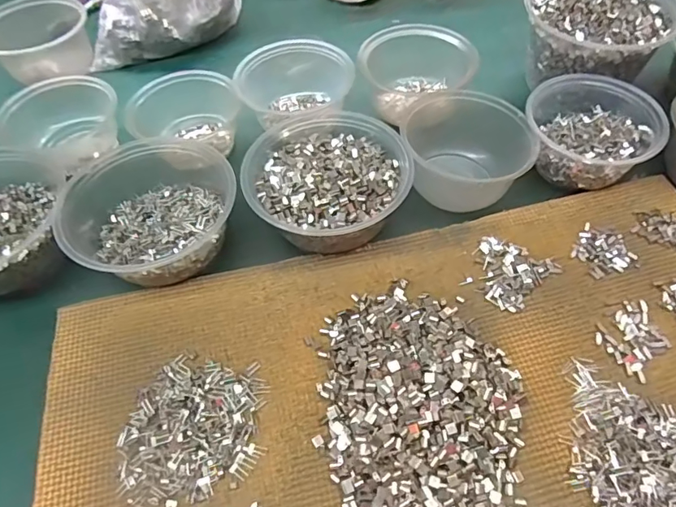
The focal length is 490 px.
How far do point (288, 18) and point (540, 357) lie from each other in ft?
1.720

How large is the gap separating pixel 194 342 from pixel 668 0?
528mm

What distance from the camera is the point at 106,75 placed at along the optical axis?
58.8 centimetres

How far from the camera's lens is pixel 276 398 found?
1.112 feet

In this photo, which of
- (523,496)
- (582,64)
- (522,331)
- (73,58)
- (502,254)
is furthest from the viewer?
(73,58)

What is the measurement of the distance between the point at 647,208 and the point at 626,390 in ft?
0.566

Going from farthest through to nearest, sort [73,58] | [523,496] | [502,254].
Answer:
[73,58] → [502,254] → [523,496]

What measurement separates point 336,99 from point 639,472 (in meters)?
0.402

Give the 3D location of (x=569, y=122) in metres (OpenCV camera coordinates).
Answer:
(0.217, -0.123, 0.451)

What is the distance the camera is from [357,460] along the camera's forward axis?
303 mm

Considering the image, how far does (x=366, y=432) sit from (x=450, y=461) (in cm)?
5.4

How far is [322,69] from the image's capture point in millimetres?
535

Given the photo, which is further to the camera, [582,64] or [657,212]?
[582,64]

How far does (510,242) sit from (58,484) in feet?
1.197

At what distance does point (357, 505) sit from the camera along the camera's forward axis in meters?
0.291

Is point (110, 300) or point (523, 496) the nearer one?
point (523, 496)

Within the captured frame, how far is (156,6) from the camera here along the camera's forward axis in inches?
21.61

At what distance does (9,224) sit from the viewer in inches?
17.01

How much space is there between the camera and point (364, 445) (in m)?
0.301

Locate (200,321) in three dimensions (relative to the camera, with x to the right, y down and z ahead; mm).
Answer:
(-105, 52, 379)

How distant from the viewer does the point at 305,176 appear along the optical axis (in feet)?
1.284

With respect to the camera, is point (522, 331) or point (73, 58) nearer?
point (522, 331)

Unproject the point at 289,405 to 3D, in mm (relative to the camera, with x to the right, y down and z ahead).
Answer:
(-33, 104, 336)
